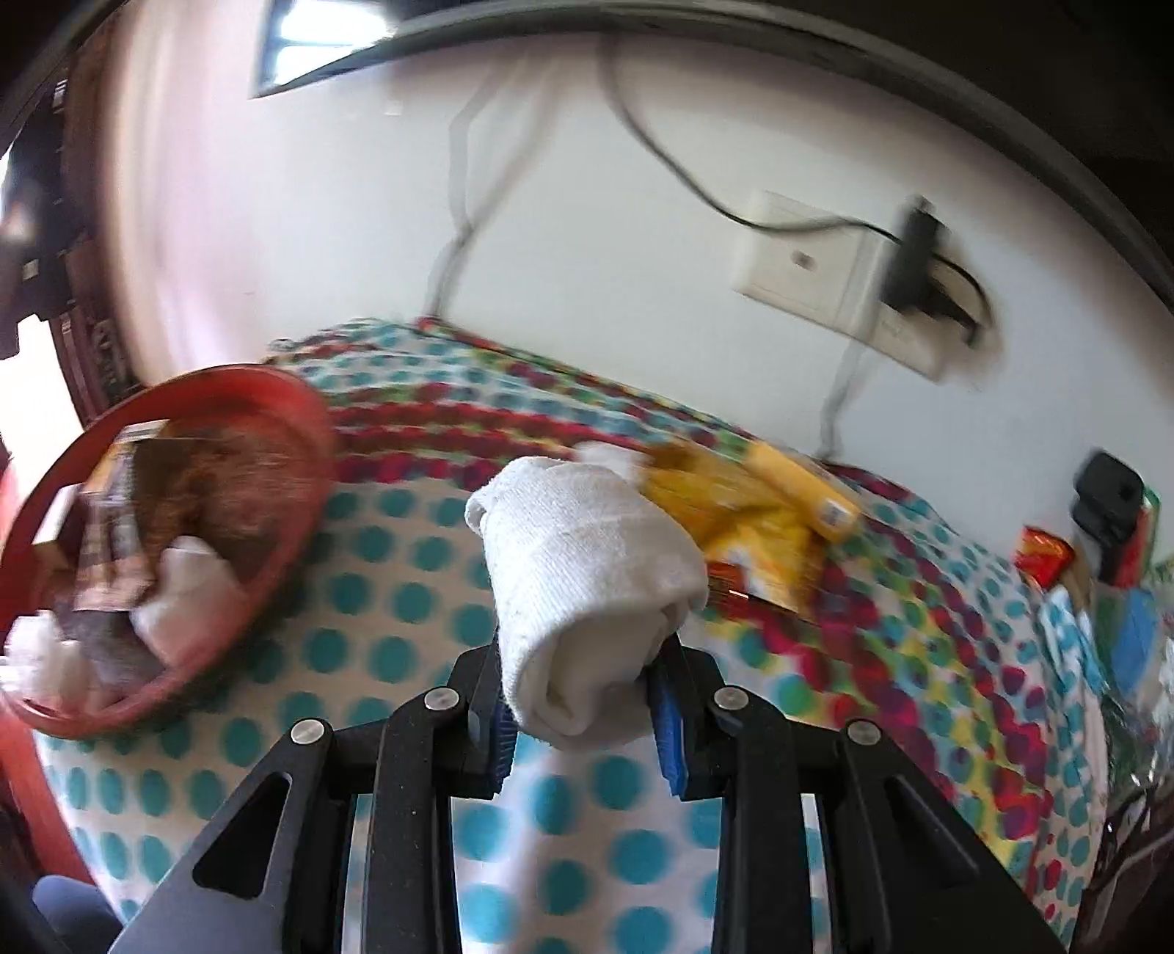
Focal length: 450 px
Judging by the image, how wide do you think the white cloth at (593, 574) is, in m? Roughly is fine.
roughly 0.04 metres
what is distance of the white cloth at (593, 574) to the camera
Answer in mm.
roughly 87 millimetres
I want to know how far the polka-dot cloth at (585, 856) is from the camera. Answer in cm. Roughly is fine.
roughly 13 centimetres
